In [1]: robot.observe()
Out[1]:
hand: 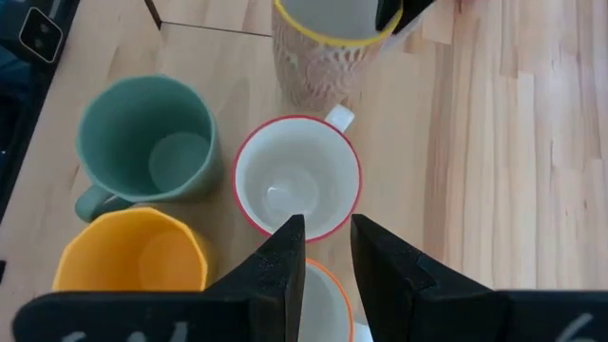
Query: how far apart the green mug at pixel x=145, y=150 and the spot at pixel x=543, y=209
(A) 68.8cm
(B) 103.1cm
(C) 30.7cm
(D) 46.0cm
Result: D
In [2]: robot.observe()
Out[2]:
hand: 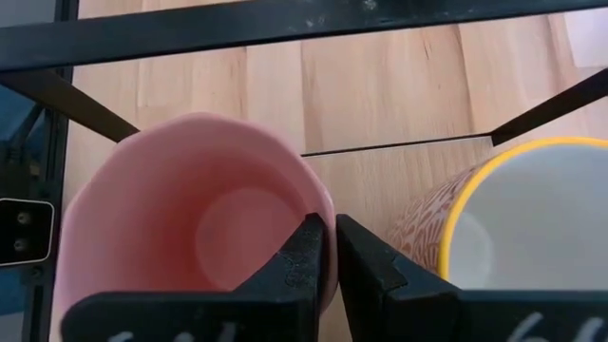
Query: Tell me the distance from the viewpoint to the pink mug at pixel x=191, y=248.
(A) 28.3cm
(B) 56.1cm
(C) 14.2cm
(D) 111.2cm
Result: C
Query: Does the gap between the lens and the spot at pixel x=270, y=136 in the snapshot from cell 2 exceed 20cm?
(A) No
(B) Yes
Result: A
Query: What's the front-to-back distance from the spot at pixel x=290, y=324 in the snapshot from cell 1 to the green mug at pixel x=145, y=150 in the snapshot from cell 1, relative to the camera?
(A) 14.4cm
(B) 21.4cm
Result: B
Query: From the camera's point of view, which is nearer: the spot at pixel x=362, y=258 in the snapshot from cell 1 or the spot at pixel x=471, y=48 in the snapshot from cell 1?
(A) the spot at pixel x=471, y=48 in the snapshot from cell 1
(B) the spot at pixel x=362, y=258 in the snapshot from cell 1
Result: B
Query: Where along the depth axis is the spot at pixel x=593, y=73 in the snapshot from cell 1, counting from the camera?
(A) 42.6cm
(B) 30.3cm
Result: A
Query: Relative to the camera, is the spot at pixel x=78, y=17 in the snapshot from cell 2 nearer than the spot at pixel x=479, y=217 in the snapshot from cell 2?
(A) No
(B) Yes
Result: A
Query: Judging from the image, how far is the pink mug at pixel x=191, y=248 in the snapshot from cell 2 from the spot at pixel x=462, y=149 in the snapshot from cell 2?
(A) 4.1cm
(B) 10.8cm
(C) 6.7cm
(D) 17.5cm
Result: D
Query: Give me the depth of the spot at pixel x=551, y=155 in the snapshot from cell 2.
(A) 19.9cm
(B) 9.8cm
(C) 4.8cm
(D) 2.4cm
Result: B
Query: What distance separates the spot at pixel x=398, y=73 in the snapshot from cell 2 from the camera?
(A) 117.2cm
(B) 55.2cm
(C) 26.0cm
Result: C
